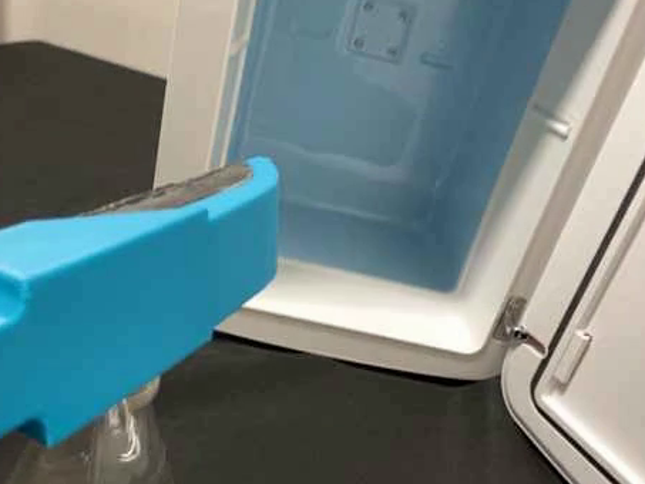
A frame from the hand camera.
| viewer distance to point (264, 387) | 0.387m. |
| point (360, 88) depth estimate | 0.568m. |
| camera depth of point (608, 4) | 0.375m. |
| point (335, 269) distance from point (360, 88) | 0.179m. |
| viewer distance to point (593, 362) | 0.368m. |
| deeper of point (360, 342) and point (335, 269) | Point (335, 269). |
